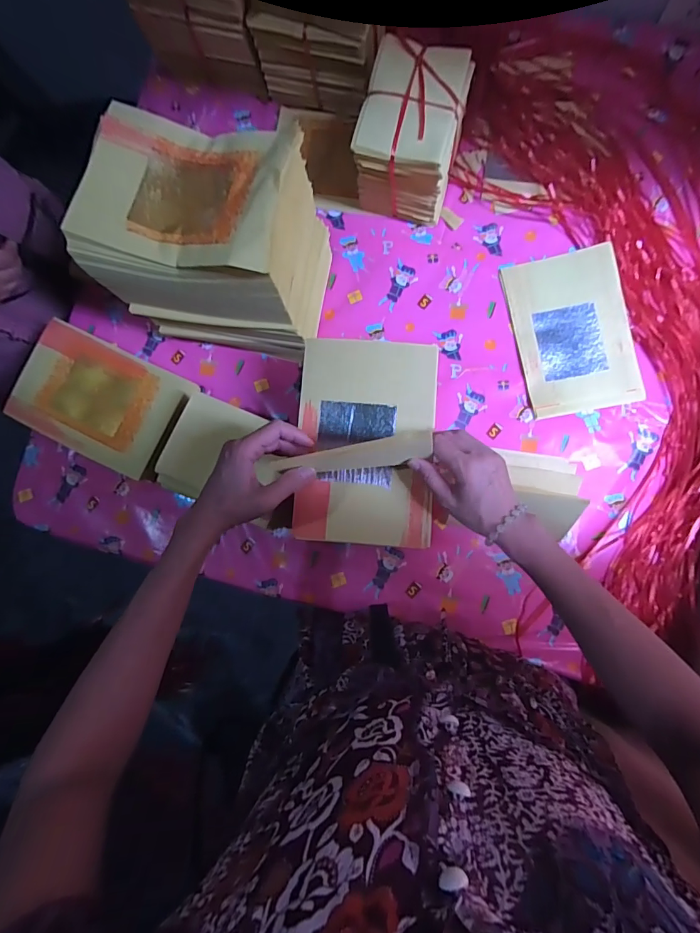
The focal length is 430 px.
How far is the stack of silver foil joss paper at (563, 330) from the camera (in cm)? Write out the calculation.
Edges: (553, 256), (590, 412)
Real size ≈ 23.4 cm
Size in pixels = sqrt((590 - 553)^2 + (412 - 256)^2) = 160 px
Depth = focal length * real size / size in pixels = 430 * 23.4 / 160 = 62.9 cm
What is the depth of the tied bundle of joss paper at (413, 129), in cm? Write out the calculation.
Edges: (428, 46), (390, 216)
Real size ≈ 24.6 cm
Size in pixels = sqrt((428 - 390)^2 + (216 - 46)^2) = 174 px
Depth = focal length * real size / size in pixels = 430 * 24.6 / 174 = 60.8 cm
